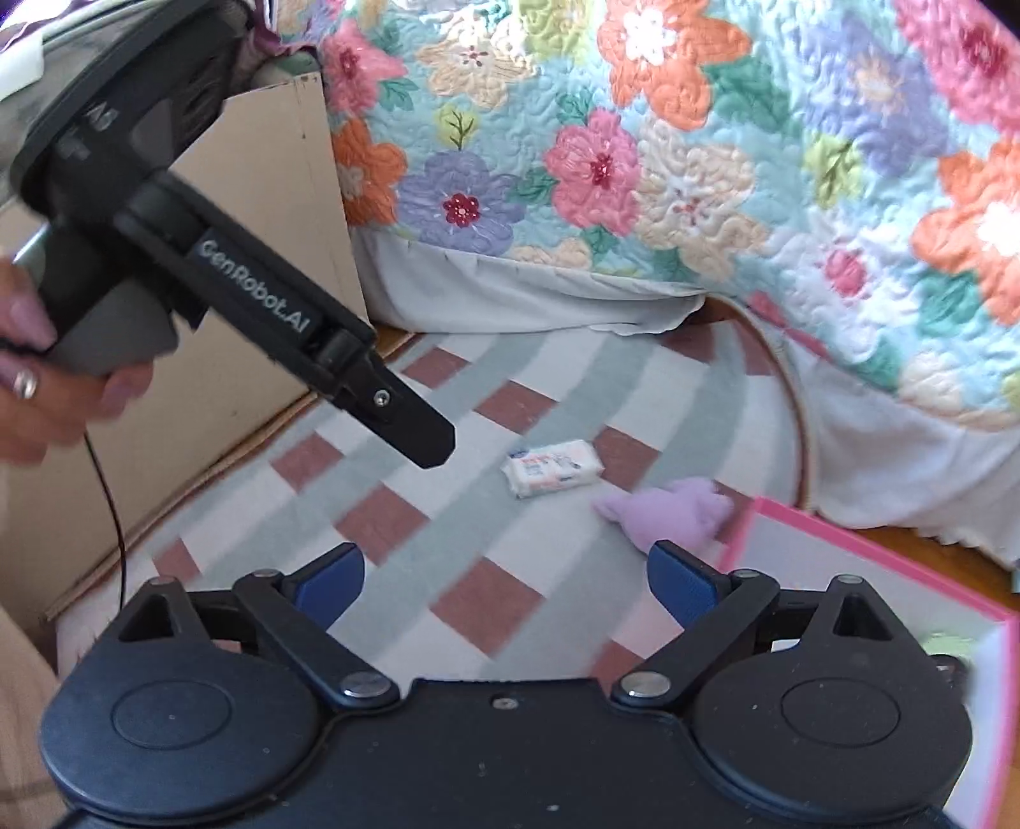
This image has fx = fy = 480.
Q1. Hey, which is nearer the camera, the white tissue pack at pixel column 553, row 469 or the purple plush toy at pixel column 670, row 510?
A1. The purple plush toy.

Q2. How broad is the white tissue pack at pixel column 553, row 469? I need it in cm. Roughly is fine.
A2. 5 cm.

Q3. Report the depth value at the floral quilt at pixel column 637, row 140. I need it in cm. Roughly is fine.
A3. 38 cm.

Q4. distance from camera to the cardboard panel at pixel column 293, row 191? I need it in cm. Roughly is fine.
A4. 44 cm.

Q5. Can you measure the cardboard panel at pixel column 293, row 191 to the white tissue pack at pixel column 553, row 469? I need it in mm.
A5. 418 mm.

